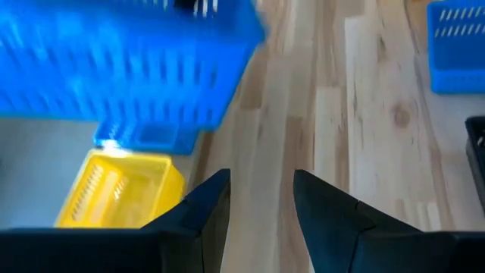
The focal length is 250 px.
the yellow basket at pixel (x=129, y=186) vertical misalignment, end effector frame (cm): 14.8 down
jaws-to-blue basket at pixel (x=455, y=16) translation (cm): 25.8 right; 9.6 up; 24.8 forward
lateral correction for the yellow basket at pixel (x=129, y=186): left
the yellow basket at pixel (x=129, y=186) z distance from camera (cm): 38.7
